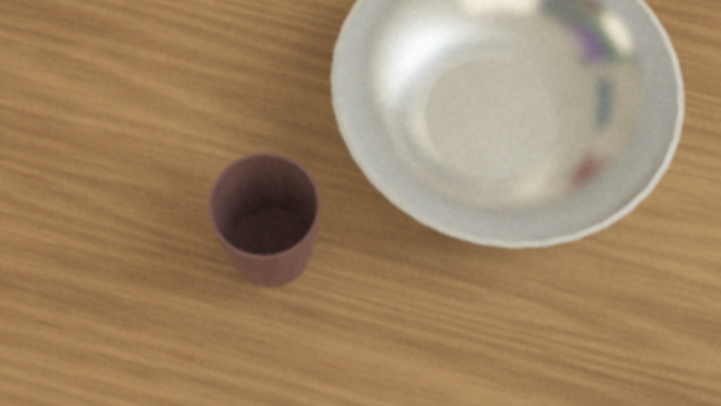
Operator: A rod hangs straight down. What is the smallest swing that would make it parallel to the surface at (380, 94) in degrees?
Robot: Approx. 55 degrees.
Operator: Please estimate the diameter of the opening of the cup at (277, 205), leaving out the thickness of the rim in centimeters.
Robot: Approx. 5.4 cm.
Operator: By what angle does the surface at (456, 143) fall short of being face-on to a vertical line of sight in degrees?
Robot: Approx. 0 degrees.
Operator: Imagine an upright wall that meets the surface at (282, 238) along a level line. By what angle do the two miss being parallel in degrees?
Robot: Approx. 90 degrees.
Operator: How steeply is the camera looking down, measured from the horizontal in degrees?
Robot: Approx. 70 degrees.
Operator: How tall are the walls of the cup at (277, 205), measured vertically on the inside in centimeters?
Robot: Approx. 6.9 cm.
